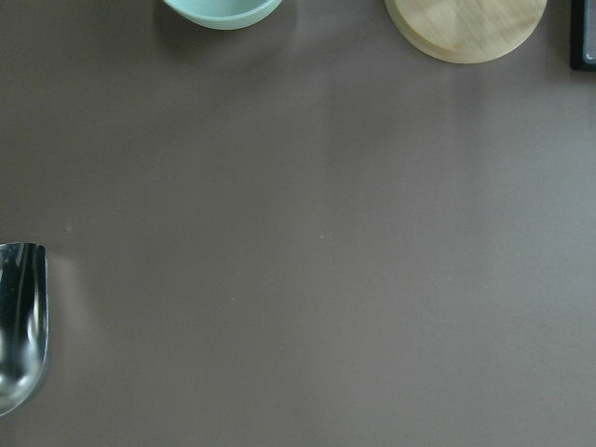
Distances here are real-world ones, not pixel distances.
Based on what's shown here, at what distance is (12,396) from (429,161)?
0.419 meters

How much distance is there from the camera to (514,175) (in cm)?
38.4

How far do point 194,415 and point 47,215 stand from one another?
0.742 ft

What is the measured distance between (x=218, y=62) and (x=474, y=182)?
0.843ft

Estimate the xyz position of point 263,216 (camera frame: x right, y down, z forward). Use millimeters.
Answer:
(-33, -5, 389)

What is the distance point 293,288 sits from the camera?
1.265 feet

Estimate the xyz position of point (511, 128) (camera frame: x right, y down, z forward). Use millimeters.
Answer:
(191, -84, 386)

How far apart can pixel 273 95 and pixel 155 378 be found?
0.908 ft

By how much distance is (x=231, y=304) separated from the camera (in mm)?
387

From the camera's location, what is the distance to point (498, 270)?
381 mm

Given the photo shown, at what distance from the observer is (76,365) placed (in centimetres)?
38.8

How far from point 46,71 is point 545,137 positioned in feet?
1.514

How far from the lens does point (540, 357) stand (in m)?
0.376

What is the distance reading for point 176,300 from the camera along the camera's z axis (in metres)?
0.388

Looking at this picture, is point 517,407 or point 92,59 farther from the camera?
point 92,59

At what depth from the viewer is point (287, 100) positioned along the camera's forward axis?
1.291 feet

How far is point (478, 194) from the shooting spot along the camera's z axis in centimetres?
38.4

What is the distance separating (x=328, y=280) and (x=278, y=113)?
15.9 centimetres

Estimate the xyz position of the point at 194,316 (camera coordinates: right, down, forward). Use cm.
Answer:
(-9.4, 8.5, 38.7)

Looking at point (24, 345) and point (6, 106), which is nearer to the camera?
point (24, 345)
